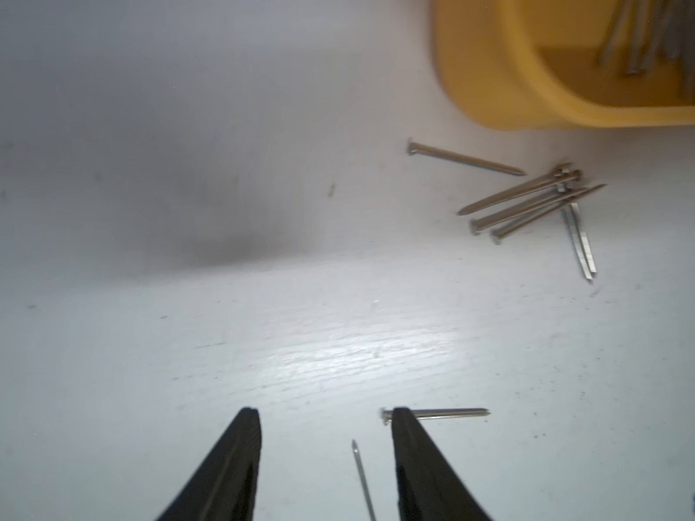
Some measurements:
Next, the distance between the surface at [123, 130] and the surface at [146, 243].
[A] 24.3 cm
[B] 5.2 cm
[C] 11.2 cm
[D] 2.4 cm
[B]

How much distance separates the camera from the surface at [146, 243]?
[A] 47.2 cm
[B] 7.9 cm
[C] 26.0 cm
[D] 14.3 cm
[D]

How big is the depth gap between the surface at [649, 468] and the surface at [8, 275]?
[A] 22.2 cm
[B] 11.2 cm
[B]

camera to the surface at [123, 130] distance pls
[A] 19.9 cm
[B] 13.3 cm
[B]

How much farther away does the surface at [453, 344] sit than the surface at [268, 234]?
[A] 3.5 cm
[B] 2.1 cm
[C] 6.0 cm
[D] 10.1 cm
[A]

Let me check the distance from the surface at [603, 440] to the surface at [453, 344].
[A] 8.3 cm
[B] 14.9 cm
[B]

